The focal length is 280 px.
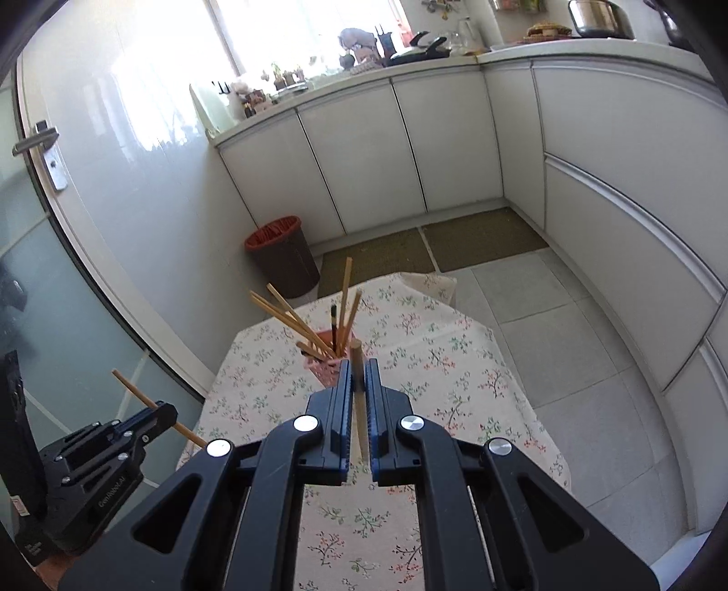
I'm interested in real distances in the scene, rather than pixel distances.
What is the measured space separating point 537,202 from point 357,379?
3.578 ft

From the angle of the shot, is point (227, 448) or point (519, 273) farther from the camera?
point (519, 273)

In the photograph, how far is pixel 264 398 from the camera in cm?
52.1

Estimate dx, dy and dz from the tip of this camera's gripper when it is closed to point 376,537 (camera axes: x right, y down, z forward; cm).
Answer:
(2.2, 28.1, 14.6)

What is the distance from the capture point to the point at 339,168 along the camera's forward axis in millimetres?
1111

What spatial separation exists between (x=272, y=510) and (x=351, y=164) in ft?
4.019

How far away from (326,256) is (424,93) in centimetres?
90.9

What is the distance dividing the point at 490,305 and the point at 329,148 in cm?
87.7

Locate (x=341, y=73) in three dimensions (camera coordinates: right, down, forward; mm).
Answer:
(-104, -1313, 1229)

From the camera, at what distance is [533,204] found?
89.9 cm

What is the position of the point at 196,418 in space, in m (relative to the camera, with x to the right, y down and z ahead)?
(-0.391, 0.284, 0.549)

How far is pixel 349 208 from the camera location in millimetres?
1241

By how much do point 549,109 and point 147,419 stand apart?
1.035m

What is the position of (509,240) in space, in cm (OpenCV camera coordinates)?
(63.4, -25.2, 104.1)

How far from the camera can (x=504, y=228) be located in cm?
111.5

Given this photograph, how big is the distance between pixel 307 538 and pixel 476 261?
1031 mm

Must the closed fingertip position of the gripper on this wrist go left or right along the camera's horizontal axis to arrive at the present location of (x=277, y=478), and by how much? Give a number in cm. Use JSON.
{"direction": "left", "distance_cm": 2.1}

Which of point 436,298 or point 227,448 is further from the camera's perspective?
point 436,298

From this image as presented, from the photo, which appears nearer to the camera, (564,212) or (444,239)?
(564,212)

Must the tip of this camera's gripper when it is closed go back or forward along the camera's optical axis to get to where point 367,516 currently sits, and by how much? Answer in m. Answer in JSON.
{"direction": "forward", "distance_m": 0.174}

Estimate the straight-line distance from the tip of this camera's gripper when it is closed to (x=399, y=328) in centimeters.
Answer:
43.2

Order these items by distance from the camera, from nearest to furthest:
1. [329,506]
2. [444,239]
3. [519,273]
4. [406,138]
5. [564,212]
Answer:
[329,506] → [564,212] → [519,273] → [406,138] → [444,239]

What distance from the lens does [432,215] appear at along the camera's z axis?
1.275 metres

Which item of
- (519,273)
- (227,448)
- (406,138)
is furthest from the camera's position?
(406,138)

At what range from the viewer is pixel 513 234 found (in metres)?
1.066

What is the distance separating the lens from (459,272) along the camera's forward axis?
3.303 feet

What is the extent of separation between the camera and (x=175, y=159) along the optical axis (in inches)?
29.36
